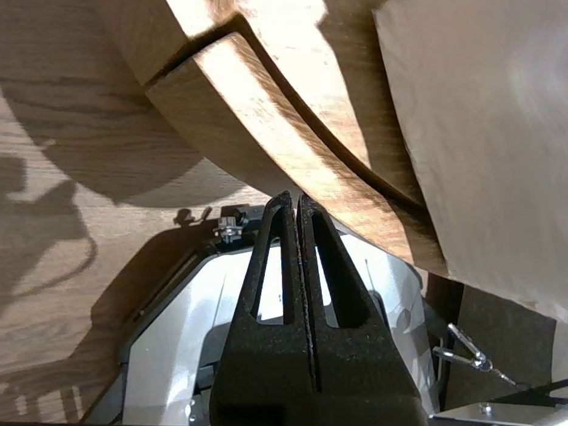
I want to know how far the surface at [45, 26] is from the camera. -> approx. 0.659 m
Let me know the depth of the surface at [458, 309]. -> approx. 0.814 m
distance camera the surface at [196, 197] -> approx. 0.790 m
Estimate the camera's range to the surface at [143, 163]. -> approx. 0.744 m
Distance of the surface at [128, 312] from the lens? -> approx. 0.757 m
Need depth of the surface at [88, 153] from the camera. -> approx. 0.702 m
